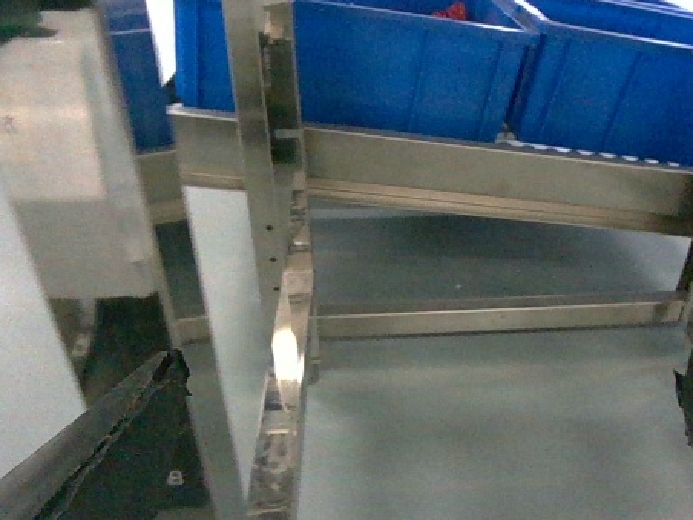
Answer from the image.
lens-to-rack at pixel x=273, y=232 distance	31.0 in
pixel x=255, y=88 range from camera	27.4 in
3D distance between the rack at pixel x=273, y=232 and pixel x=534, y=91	16.2 in
